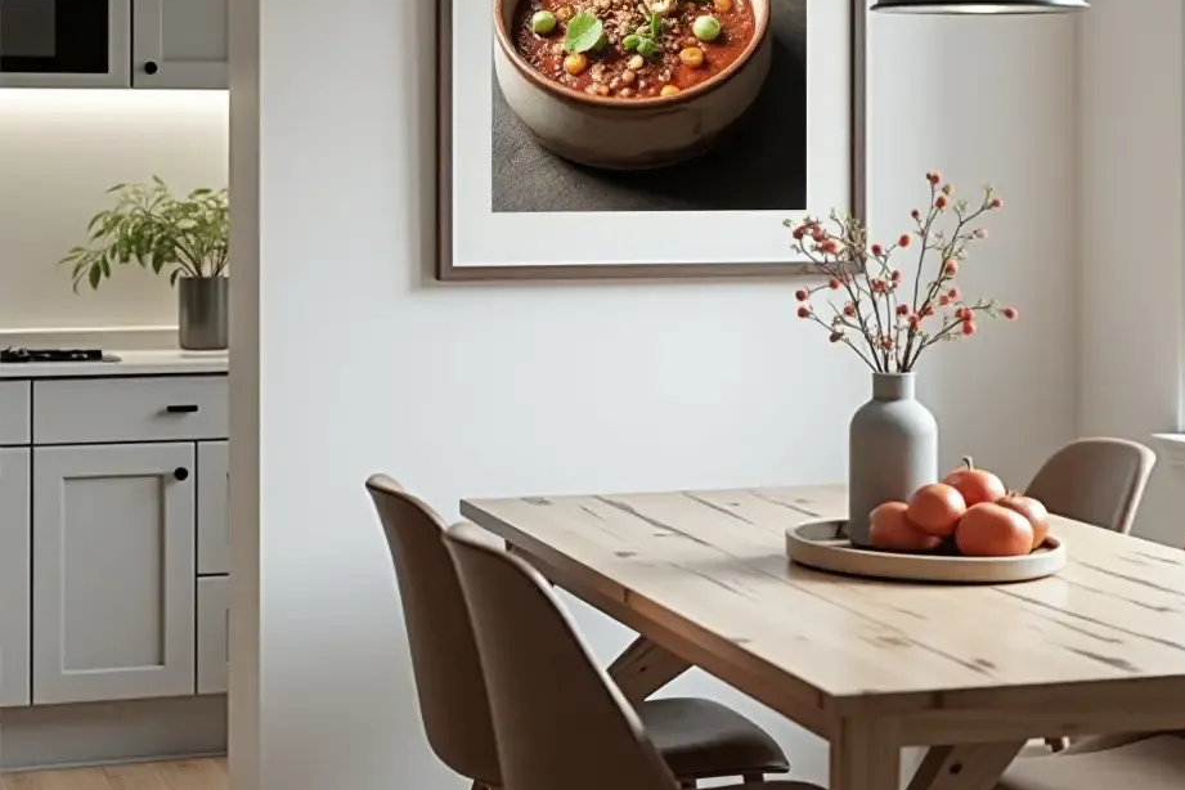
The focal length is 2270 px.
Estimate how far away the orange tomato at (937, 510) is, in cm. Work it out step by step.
Edges: (949, 485), (922, 532)
Physical size ≈ 7.3 cm
Size in pixels = √((949 - 922)² + (532 - 485)²) = 54 px
Depth = focal length · physical size / size in pixels = 2270 · 7.3 / 54 = 306.9 cm
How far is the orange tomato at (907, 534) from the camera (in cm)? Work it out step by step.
Edges: (868, 540), (942, 540)
Physical size ≈ 9.9 cm
Size in pixels = 942 - 868 = 74 px
Depth = focal length · physical size / size in pixels = 2270 · 9.9 / 74 = 303.7 cm
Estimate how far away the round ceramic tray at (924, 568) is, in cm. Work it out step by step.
Edges: (785, 544), (1061, 568)
Physical size ≈ 36.3 cm
Size in pixels = √((1061 - 785)² + (568 - 544)²) = 277 px
Depth = focal length · physical size / size in pixels = 2270 · 36.3 / 277 = 297.5 cm
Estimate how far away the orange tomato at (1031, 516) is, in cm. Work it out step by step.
Edges: (1006, 494), (1042, 544)
Physical size ≈ 8.4 cm
Size in pixels = √((1042 - 1006)² + (544 - 494)²) = 62 px
Depth = focal length · physical size / size in pixels = 2270 · 8.4 / 62 = 307.5 cm
